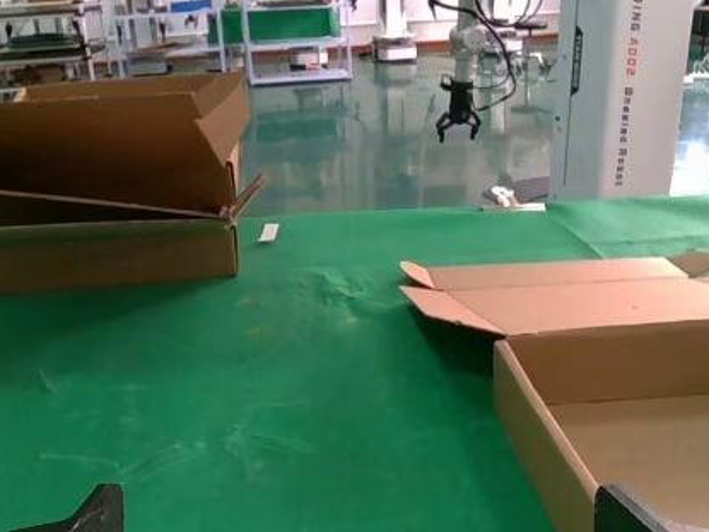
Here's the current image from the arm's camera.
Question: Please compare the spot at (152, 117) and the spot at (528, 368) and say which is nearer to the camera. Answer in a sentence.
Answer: Looking at the spot at (152, 117) and the spot at (528, 368), the camera sits closer to the spot at (528, 368).

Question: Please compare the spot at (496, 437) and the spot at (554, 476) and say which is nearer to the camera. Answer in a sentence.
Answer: Looking at the spot at (496, 437) and the spot at (554, 476), the camera sits closer to the spot at (554, 476).

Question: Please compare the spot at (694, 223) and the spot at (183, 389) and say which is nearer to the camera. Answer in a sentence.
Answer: Looking at the spot at (694, 223) and the spot at (183, 389), the camera sits closer to the spot at (183, 389).

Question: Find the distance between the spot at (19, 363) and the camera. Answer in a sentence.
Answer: From the lens, the spot at (19, 363) is about 52.1 centimeters away.

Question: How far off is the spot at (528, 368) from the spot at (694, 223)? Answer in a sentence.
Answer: A straight line from the spot at (694, 223) to the spot at (528, 368) would be 42.7 centimeters long.

